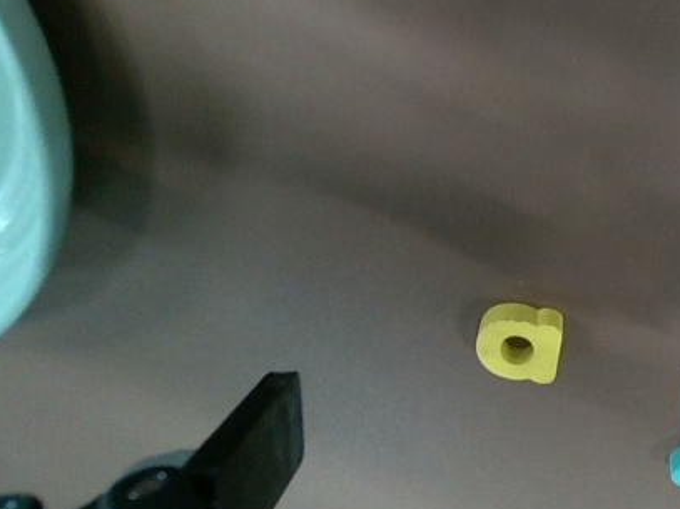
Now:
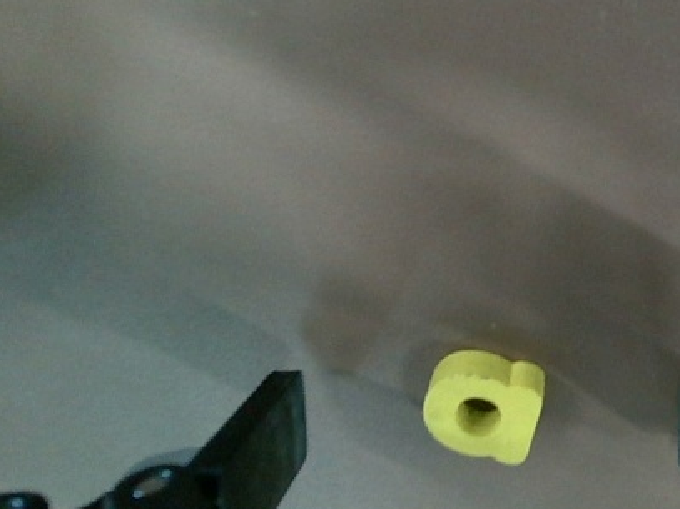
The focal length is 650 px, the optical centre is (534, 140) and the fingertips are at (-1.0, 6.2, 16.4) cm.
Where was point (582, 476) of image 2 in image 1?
[597, 387]
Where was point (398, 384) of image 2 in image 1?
[456, 332]
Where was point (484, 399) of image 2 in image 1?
[519, 336]
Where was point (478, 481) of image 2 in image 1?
[521, 400]
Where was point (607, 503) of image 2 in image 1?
[617, 405]
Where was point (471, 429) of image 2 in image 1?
[513, 360]
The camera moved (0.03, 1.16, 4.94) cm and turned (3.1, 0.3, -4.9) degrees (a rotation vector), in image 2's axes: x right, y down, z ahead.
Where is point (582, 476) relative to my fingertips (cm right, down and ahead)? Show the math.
In image 1: (597, 387)
Lens distortion: small
With the camera's turn undone = (597, 387) rotated by (-3.1, -0.3, 4.9) degrees = (572, 432)
Shift in y = 432 - 476 = -44 px
Pixels from centre = 432 - 140 = 292 px
Depth = (focal length * move down - pixels from centre * move ahead) / shift = (650 * 1.16 - 292 * 4.94) / (-44) = (754 - 1442.48) / (-44) = -688.48 / (-44) = 15.6 cm
Right of the camera = (x - centre x) * depth / focal length = (582 - 534) * 15.6 / 650 = 1.2 cm
Down from the camera = (y - centre y) * depth / focal length = (476 - 140) * 15.6 / 650 = 8.1 cm
Offset = (right, down, depth) - fingertips = (1.2, 8.1, 15.6) - (-1.0, 6.2, 16.4) = (2.2, 1.9, -0.8) cm
Between the fingers? no
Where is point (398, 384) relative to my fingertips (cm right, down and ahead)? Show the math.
In image 1: (456, 332)
Lens distortion: small
With the camera's turn undone = (456, 332) rotated by (-3.1, -0.3, 4.9) degrees = (433, 363)
Shift in x = 433 - 398 = 35 px
Pixels from centre = 433 - 534 = -101 px
Depth = (focal length * move right - pixels from centre * move ahead) / shift = (650 * 0.03 - (-101) * 4.94) / 35 = (19.5 - (-498.94)) / 35 = 518.44 / 35 = 14.8 cm
Right of the camera = (x - centre x) * depth / focal length = (398 - 534) * 14.8 / 650 = -3.1 cm
Down from the camera = (y - centre y) * depth / focal length = (384 - 140) * 14.8 / 650 = 5.6 cm
Offset = (right, down, depth) - fingertips = (-3.1, 5.6, 14.8) - (-1.0, 6.2, 16.4) = (-2.1, -0.6, -1.6) cm
Between the fingers? maybe
